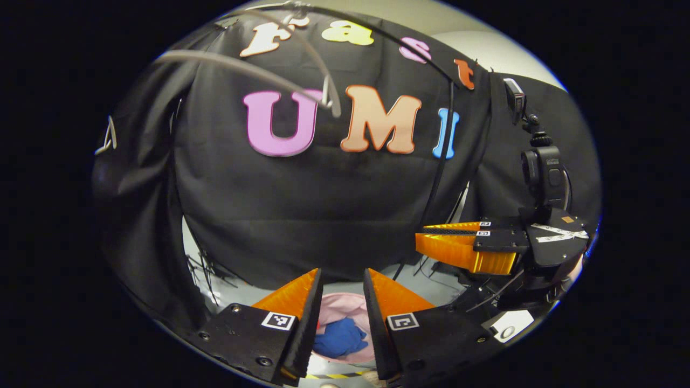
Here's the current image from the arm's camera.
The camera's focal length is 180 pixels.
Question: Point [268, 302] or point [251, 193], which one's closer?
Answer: point [268, 302]

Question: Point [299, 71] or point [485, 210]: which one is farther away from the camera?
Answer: point [485, 210]

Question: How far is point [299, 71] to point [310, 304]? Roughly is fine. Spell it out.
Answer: twenty-six inches

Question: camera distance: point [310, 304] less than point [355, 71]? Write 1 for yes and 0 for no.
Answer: 1

